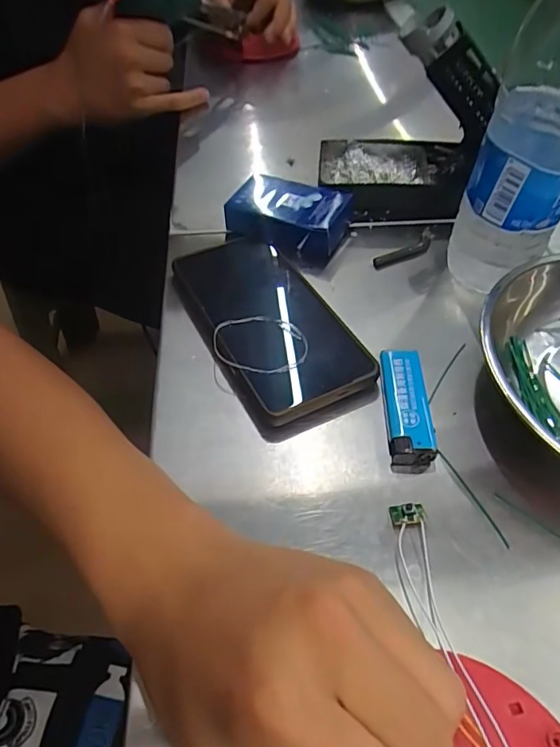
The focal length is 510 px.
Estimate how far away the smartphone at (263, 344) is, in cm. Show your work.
Edges: (208, 248), (327, 407)
Real span parallel to the image plane ≈ 13.2 cm
Apparent span = √((327 − 208)² + (407 − 248)²) = 199 px
Distance from the camera = focal length × real span / apparent span = 510 × 13.2 / 199 = 33.8 cm
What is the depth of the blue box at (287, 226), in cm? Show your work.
Edges: (225, 203), (347, 233)
Real span parallel to the image plane ≈ 9.8 cm
Apparent span = √((347 − 225)² + (233 − 203)²) = 126 px
Distance from the camera = focal length × real span / apparent span = 510 × 9.8 / 126 = 39.7 cm
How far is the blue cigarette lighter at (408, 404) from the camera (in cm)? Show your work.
Edges: (399, 350), (416, 473)
Real span parallel to the image plane ≈ 7.2 cm
Apparent span = √((416 − 399)² + (473 − 350)²) = 124 px
Distance from the camera = focal length × real span / apparent span = 510 × 7.2 / 124 = 29.6 cm
